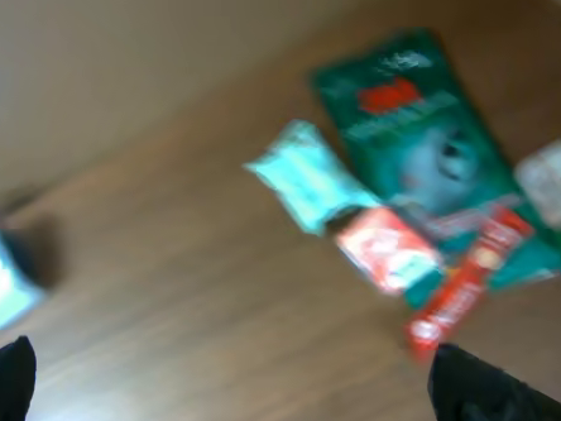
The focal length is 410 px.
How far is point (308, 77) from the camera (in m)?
0.507
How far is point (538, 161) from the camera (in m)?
0.373
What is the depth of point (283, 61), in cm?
52.9
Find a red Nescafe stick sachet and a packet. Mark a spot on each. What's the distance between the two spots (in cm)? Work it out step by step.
Red Nescafe stick sachet: at (507, 230), depth ≈ 37.1 cm
Packet: at (428, 162), depth ≈ 41.3 cm
Gap across the image ≈ 8.5 cm
Depth gap = 41.3 - 37.1 = 4.2 cm
Straight-line distance = √(gap across the image² + depth gap²) = √(8.5² + 4.2²) = 9.5 cm
